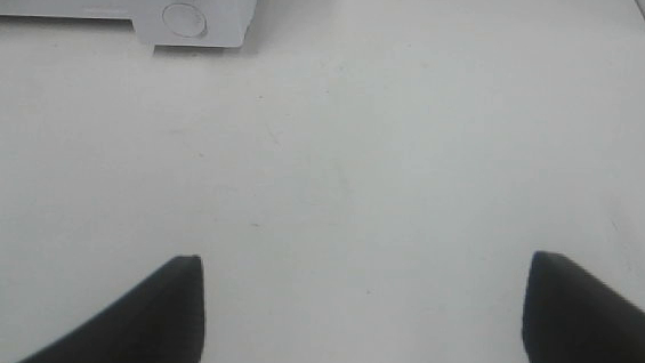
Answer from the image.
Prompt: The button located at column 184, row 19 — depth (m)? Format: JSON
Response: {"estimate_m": 0.493}

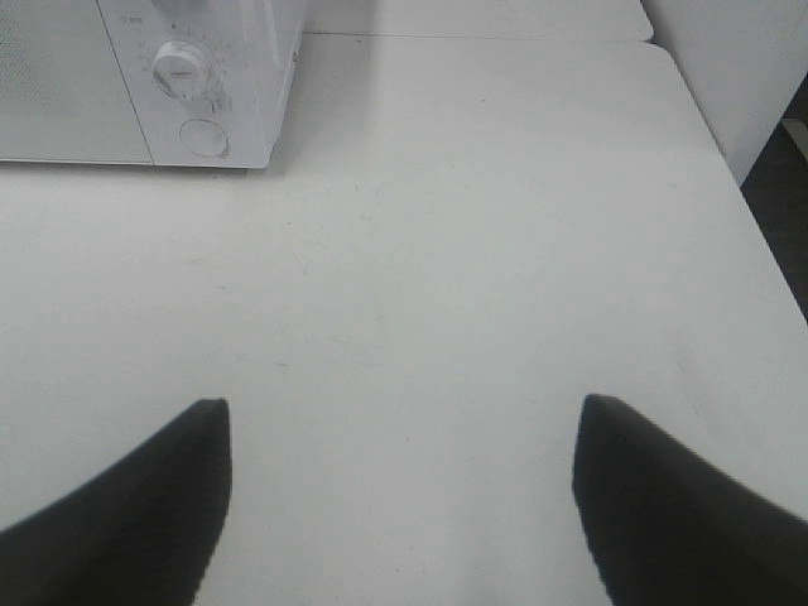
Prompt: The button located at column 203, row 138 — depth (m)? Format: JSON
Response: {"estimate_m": 0.493}

